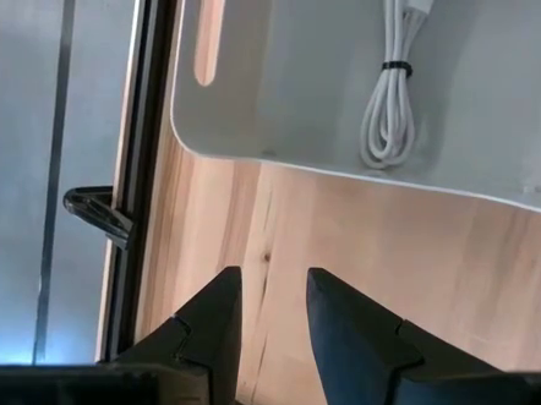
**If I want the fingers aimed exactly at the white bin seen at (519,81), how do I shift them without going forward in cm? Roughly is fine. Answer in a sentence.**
The lateral and vertical move bringing the gripper in line with the white bin is 13 centimeters to the right and 6 centimeters up.

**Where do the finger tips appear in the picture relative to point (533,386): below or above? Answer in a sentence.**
In the picture, the finger tips are above point (533,386).

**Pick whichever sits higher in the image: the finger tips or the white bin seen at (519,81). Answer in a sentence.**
The white bin seen at (519,81) is higher in the image.

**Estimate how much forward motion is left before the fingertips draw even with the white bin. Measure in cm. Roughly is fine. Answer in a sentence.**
The approach depth from the fingertips to the white bin is about 11 centimeters.

